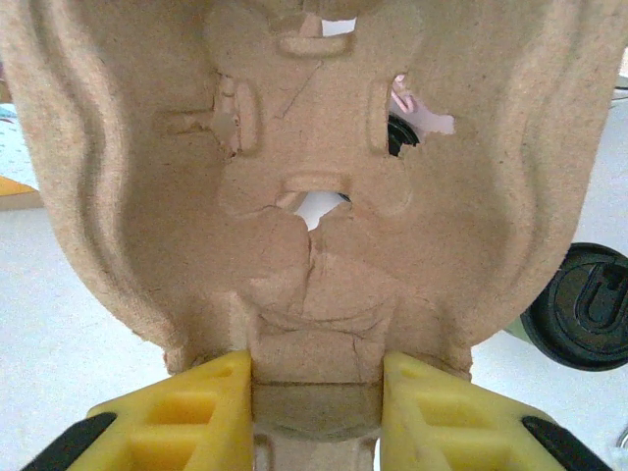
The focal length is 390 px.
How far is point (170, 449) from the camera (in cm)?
5.9
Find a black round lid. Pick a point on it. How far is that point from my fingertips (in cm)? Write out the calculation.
Where the fingertips would meet: pixel (317, 373), depth ≈ 9.4 cm
Black round lid: pixel (576, 321), depth ≈ 25.8 cm
Ahead = object depth - fingertip depth = 25.8 - 9.4 = 16.4 cm
Right of the fingertips ≈ 17.7 cm
Down from the fingertips ≈ 2.4 cm
Straight-line distance = √(ahead² + right² + down²) = √(16.4² + 17.7² + 2.4²) = 24.2 cm
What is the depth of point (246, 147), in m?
0.11
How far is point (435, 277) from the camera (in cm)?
9.4
